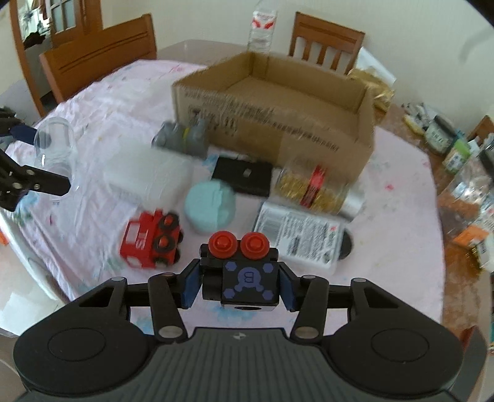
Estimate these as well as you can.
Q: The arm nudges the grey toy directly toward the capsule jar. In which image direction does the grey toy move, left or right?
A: Right
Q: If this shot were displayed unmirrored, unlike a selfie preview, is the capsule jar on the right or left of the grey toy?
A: Right
